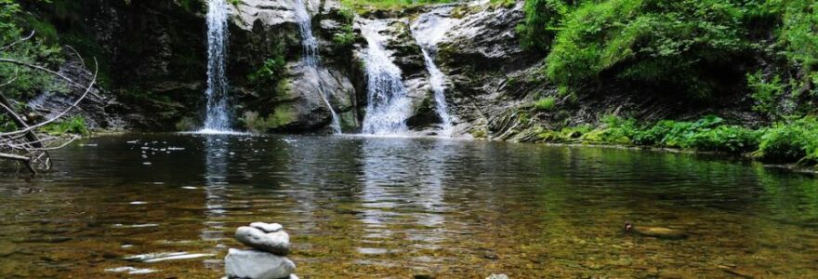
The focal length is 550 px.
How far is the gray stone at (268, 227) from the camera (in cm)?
353.6
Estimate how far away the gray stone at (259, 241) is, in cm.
345.5
